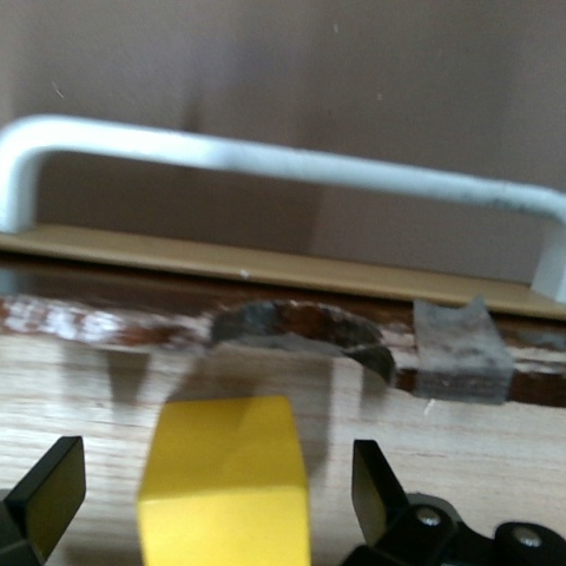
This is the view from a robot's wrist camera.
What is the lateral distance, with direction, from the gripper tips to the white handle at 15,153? Left: 0.049 m.
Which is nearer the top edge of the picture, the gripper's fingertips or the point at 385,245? The point at 385,245.
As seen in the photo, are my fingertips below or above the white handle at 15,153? Below.
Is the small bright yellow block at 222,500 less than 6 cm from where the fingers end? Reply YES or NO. YES.
